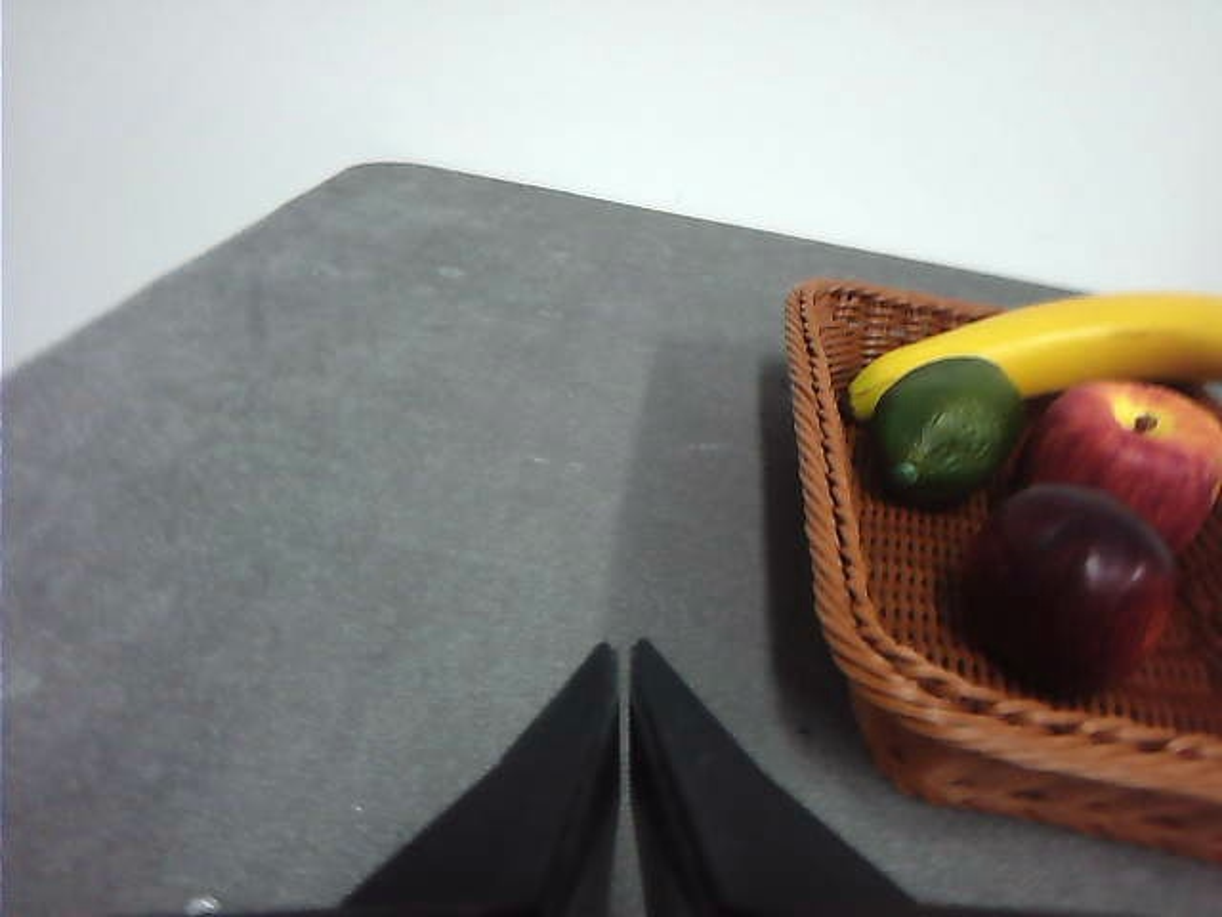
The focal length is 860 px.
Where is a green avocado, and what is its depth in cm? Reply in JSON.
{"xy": [948, 421], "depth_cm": 34.5}
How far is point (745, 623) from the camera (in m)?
0.308
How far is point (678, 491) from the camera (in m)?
0.371
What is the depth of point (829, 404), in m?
0.328
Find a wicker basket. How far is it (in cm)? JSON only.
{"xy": [1121, 765], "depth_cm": 20.2}
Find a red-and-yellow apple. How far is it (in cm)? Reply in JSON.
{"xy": [1138, 440], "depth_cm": 31.5}
